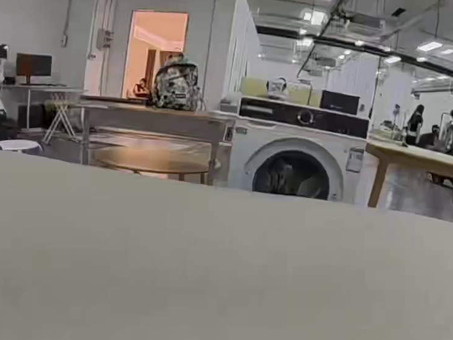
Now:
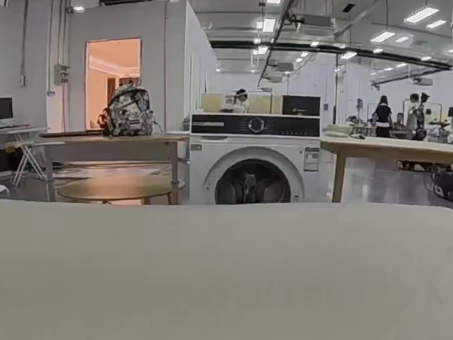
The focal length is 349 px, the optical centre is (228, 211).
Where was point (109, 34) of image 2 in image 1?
[157, 5]
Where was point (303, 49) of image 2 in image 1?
[347, 47]
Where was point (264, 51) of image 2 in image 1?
[308, 43]
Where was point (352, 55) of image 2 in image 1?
[396, 60]
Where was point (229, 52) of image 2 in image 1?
[273, 39]
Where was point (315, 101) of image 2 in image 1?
[354, 101]
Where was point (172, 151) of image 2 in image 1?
[217, 131]
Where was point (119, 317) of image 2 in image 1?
[168, 300]
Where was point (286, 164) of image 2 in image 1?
[329, 161]
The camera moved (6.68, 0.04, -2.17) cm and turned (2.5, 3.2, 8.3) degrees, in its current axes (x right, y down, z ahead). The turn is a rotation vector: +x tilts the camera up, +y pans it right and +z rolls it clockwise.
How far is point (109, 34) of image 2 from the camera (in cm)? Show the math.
In image 1: (157, 5)
Lens distortion: too large to triangulate
Depth ≈ 593.6 cm
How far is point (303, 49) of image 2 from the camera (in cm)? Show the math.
In image 1: (347, 47)
Lens distortion: too large to triangulate
Depth ≈ 763.9 cm
